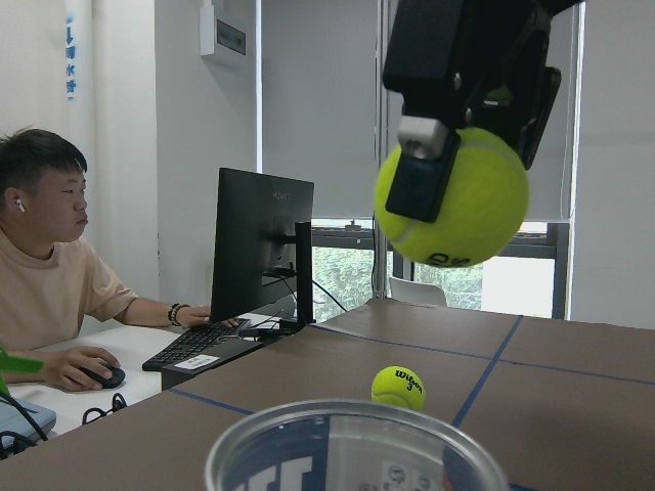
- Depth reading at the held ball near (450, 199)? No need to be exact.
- Roughly 193 mm
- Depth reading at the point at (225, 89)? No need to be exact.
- Roughly 2608 mm
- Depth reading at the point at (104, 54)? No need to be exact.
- Roughly 2253 mm
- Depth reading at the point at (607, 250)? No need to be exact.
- Roughly 2164 mm
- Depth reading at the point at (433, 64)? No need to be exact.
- Roughly 159 mm
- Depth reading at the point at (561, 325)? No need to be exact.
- Roughly 1107 mm
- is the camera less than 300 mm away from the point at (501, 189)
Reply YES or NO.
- YES
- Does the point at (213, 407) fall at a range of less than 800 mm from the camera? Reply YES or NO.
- YES
